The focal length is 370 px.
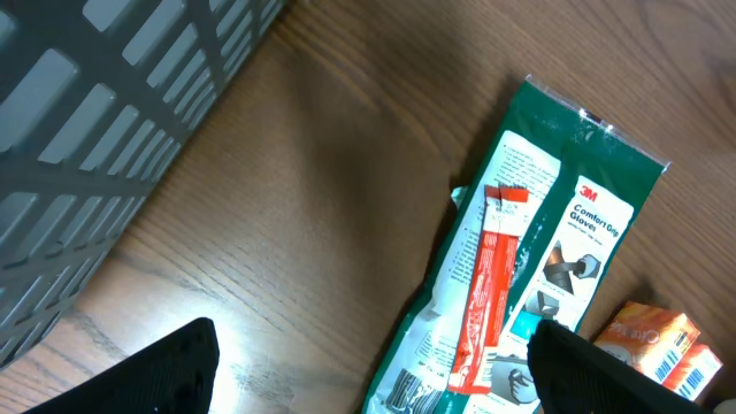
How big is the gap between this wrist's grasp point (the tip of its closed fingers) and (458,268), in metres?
0.186

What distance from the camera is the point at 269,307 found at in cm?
27.0

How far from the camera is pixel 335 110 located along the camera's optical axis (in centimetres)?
28.6

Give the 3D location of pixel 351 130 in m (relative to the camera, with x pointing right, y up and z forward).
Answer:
(-0.015, 0.059, 0.288)

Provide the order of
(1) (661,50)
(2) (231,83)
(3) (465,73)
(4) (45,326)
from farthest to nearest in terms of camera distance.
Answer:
1. (1) (661,50)
2. (3) (465,73)
3. (2) (231,83)
4. (4) (45,326)

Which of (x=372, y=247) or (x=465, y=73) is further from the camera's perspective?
(x=465, y=73)

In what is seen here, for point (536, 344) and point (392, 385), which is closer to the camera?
point (536, 344)

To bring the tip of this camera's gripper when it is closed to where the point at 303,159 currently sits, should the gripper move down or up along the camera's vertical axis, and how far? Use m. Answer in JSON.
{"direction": "up", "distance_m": 0.070}

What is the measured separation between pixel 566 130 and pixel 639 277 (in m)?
0.173

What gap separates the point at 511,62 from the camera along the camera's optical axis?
321 millimetres

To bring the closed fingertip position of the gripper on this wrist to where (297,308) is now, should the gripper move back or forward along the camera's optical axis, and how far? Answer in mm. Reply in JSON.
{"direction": "forward", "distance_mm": 179}

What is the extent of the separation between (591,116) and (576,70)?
81 mm

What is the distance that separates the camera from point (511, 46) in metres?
0.322

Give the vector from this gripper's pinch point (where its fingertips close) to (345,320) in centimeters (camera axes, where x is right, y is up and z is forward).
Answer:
(-1.8, -5.1, 18.6)

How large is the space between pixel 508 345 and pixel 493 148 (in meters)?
0.147

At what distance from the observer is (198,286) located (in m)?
0.260

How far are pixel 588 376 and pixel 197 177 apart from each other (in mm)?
258

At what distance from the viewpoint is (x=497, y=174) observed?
0.888ft

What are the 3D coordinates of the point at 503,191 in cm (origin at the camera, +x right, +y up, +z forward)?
(9.5, 1.1, 26.9)

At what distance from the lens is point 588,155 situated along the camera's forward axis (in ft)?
0.915

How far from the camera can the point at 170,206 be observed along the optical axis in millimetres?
258

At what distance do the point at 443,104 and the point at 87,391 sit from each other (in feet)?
0.954

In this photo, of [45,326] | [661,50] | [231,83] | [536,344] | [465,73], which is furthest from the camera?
[661,50]

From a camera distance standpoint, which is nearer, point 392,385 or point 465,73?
point 392,385

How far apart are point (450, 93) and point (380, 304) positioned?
0.179 meters

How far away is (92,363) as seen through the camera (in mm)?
244

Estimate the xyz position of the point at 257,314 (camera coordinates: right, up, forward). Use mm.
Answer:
(-82, -77, 268)
